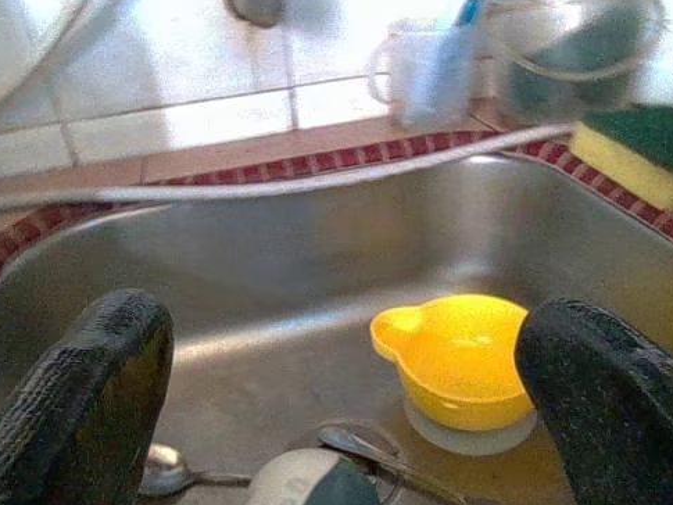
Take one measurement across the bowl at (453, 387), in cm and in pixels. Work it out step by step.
Real size ≈ 10.7 cm
Edge pixels: (446, 297), (458, 445)
Size in pixels = √((458 − 446)² + (445 − 297)²) = 148 px
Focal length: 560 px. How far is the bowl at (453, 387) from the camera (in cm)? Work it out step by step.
Depth = focal length × real size ÷ size in pixels = 560 × 10.7 ÷ 148 = 40.5 cm
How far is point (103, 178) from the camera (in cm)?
43.4
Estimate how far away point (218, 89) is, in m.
0.454
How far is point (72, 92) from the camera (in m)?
0.431
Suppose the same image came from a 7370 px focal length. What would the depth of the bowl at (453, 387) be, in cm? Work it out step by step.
Depth = focal length × real size ÷ size in pixels = 7370 × 10.7 ÷ 148 = 532.8 cm
